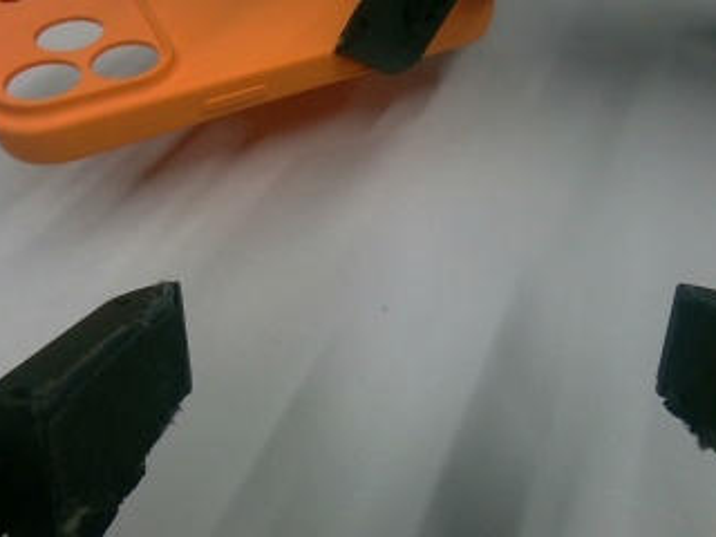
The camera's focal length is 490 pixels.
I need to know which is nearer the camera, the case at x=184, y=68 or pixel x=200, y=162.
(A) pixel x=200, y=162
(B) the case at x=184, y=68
B

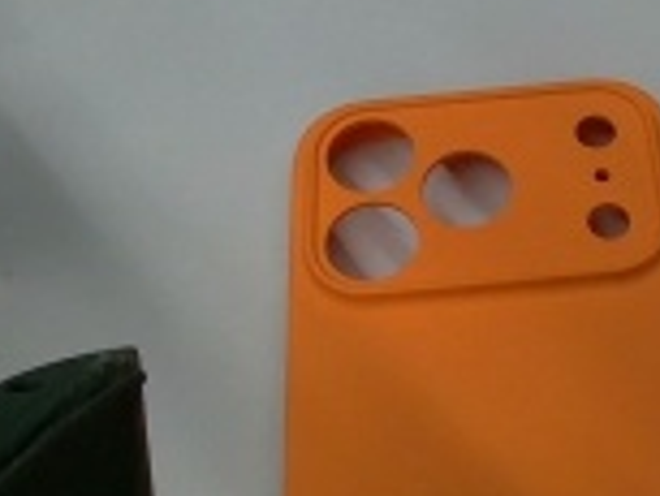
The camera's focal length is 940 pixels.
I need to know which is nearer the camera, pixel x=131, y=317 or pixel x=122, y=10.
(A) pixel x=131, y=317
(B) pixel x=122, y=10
A

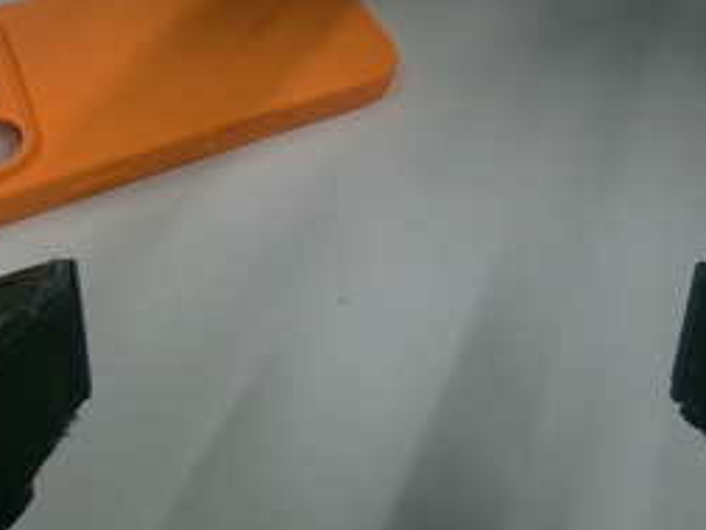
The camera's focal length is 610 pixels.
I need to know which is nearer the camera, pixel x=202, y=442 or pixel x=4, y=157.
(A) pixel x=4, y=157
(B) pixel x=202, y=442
B

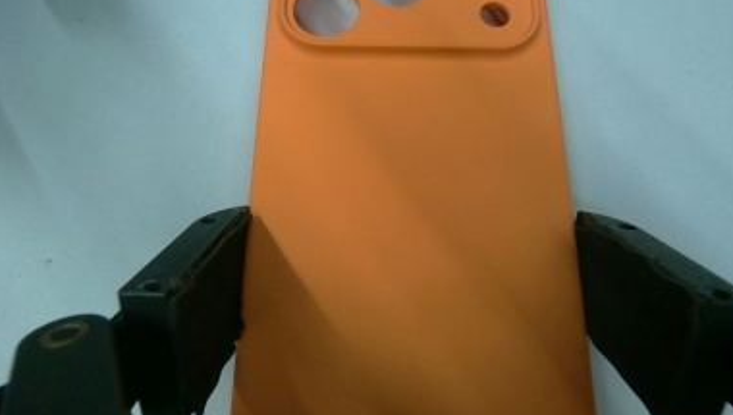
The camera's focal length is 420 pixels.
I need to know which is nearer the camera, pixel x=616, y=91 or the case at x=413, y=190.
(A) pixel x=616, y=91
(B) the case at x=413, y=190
B

